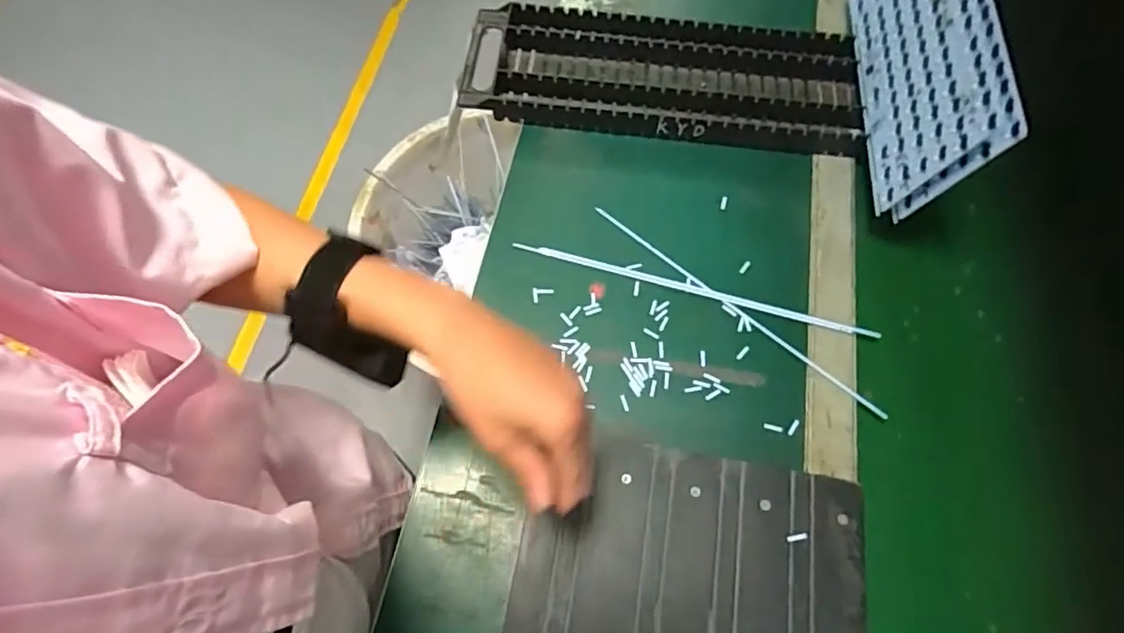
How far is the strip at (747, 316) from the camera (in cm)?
52.2
